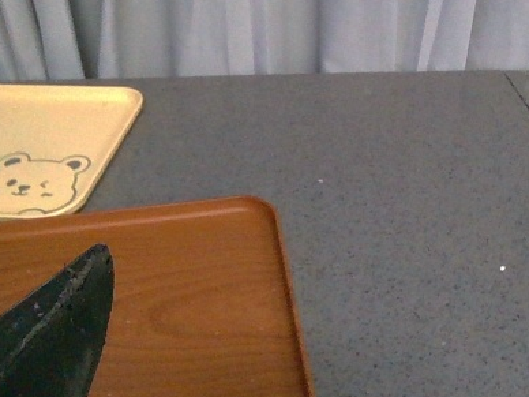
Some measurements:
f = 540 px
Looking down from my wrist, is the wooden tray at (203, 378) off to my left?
Yep

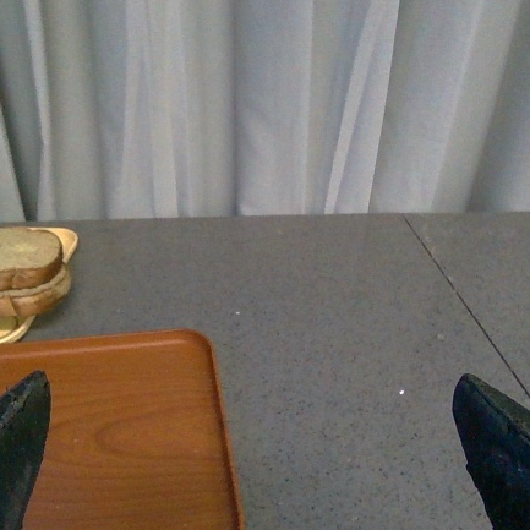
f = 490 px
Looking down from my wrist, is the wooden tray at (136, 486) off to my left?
Yep

